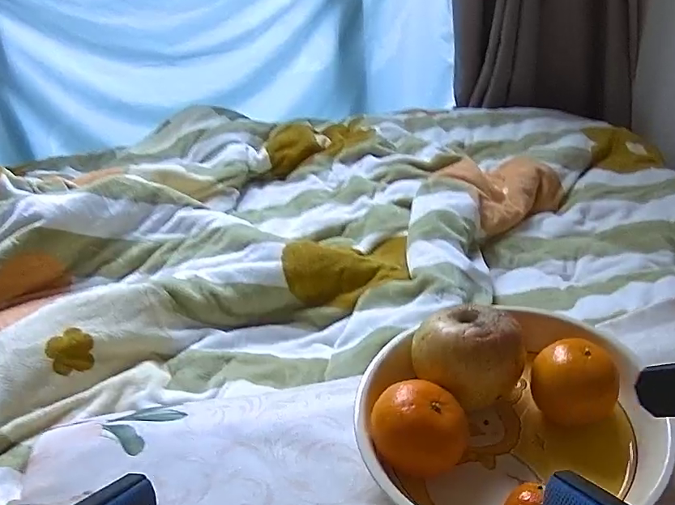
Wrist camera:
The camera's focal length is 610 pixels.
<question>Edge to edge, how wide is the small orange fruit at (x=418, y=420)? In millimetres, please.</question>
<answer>58 mm.</answer>
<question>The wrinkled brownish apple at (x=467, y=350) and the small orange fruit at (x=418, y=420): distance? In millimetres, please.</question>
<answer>53 mm.</answer>
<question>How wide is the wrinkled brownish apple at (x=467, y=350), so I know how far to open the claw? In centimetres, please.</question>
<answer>6.6 cm.</answer>
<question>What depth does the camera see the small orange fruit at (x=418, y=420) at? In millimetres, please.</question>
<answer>323 mm.</answer>
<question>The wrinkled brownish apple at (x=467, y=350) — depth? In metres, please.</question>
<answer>0.344 m.</answer>
